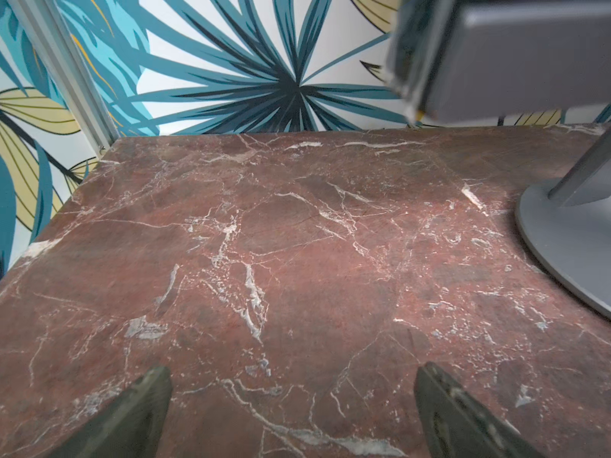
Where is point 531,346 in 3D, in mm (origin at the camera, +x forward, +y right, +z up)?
(195, 163, -80)

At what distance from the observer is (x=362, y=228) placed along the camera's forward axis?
0.268m

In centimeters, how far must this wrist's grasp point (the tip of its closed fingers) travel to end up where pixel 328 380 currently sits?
9.2

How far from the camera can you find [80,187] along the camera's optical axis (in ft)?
0.980

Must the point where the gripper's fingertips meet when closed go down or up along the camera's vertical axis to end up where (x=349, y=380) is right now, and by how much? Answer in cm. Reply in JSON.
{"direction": "down", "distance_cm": 4.5}

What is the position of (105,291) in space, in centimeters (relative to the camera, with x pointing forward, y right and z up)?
(20.9, -17.0, -4.9)

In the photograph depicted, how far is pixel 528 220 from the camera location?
0.262m

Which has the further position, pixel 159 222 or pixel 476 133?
pixel 476 133

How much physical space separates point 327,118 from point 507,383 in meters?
0.383

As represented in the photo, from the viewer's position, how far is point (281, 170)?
0.333 metres

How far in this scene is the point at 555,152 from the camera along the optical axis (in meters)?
0.378

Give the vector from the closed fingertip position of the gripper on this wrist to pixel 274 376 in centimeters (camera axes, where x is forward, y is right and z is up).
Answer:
(7.8, -1.6, -4.3)

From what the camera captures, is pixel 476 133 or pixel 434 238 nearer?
pixel 434 238

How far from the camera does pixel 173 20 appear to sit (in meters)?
0.327

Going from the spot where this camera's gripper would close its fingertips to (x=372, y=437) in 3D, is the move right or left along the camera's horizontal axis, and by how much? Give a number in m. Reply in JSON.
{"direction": "right", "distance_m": 0.044}

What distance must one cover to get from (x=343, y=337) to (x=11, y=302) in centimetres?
27.0

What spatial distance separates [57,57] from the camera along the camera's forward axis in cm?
31.6

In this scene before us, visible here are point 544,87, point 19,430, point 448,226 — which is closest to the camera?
point 544,87

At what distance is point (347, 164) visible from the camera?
0.346 m

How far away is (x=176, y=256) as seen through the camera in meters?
0.235

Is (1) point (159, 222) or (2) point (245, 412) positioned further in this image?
(1) point (159, 222)

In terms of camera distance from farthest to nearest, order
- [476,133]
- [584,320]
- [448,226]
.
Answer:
[476,133]
[448,226]
[584,320]

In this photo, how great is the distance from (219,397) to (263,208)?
172mm

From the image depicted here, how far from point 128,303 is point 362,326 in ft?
0.618

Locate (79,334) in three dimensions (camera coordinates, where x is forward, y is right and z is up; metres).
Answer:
(0.184, -0.171, -0.075)

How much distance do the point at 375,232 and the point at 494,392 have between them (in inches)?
5.60

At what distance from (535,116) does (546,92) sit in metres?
0.568
